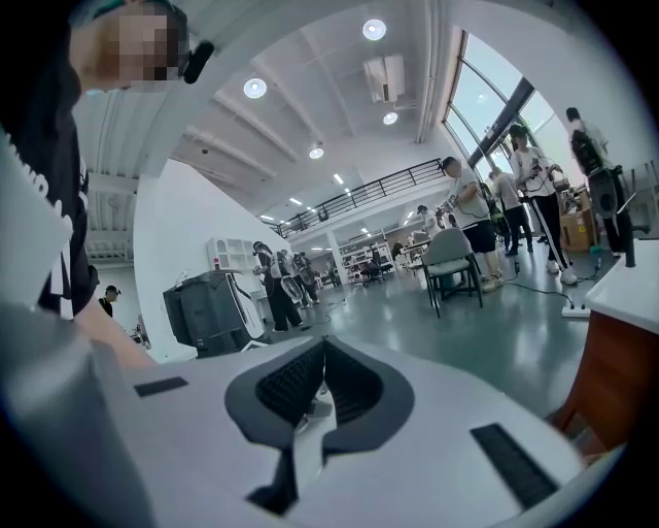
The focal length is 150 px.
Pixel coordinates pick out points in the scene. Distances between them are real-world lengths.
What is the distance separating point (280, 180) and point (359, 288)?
633.5 cm

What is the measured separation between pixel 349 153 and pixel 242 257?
5.970m

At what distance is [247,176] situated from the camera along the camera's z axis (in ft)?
20.733

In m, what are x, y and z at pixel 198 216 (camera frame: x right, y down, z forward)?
(-2.471, -0.851, 2.384)

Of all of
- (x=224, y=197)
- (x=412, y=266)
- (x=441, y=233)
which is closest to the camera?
(x=441, y=233)

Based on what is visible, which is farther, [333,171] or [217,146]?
[333,171]

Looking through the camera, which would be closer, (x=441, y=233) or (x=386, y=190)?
(x=441, y=233)

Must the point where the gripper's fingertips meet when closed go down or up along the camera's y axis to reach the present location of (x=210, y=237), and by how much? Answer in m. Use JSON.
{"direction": "up", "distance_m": 0.500}

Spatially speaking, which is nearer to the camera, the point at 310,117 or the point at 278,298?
the point at 278,298

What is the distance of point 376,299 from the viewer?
2.728 metres

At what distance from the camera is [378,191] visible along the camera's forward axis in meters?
5.717

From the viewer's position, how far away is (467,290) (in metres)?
1.427

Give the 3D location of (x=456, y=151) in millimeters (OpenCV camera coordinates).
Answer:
(4059, -3481, 3469)

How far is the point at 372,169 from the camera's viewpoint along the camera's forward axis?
5732mm

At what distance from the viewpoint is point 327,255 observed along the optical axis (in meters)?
6.784

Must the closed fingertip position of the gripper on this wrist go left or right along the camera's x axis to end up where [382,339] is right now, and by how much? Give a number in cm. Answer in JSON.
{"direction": "right", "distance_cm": 51.0}

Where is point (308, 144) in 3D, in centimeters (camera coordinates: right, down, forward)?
(-87.5, -504.2, 582.3)

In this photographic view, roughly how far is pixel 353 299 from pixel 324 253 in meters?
3.761

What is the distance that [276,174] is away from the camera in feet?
22.945

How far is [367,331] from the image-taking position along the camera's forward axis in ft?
5.245

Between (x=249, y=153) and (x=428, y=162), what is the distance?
710.5 centimetres

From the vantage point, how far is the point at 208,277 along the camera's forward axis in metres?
1.247

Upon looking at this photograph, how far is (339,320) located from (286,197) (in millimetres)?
6744

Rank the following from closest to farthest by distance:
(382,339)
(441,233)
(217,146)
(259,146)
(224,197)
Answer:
(441,233)
(382,339)
(224,197)
(217,146)
(259,146)

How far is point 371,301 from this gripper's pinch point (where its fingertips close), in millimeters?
2811

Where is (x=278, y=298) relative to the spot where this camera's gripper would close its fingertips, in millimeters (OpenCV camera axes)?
(-782, 540, 2247)

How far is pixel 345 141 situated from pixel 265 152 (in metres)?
3.438
